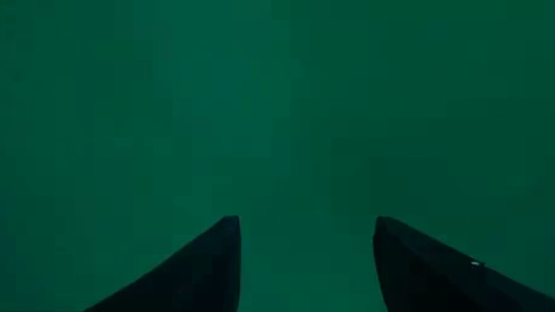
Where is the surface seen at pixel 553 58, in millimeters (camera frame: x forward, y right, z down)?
(185, 128, -45)

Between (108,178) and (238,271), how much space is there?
148 mm

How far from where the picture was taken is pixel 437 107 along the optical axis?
7.58 inches

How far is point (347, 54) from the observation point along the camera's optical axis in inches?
7.80

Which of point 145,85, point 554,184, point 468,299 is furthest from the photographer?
point 145,85

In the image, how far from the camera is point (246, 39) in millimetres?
205

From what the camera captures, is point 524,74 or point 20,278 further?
point 20,278

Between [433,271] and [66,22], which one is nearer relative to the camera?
[433,271]

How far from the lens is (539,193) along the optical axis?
18.7 centimetres

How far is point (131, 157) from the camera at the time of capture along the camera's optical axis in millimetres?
215

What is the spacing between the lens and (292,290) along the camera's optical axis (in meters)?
0.204

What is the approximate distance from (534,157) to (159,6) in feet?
0.661

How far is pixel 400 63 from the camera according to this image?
19.5cm

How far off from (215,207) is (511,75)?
159mm

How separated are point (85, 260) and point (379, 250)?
0.183 metres

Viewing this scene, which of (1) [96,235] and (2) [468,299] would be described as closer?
(2) [468,299]

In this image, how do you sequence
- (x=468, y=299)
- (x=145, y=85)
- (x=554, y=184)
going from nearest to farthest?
(x=468, y=299) → (x=554, y=184) → (x=145, y=85)

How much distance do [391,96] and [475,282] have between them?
13.9 centimetres

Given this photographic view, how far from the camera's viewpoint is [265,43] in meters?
0.204

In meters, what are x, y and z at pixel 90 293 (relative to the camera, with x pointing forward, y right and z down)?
(0.221, -0.106, 0.077)

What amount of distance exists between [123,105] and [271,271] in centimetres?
11.9

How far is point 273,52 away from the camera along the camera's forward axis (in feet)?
0.667

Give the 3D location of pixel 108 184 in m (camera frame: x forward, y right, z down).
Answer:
(0.218, -0.093, 0.016)
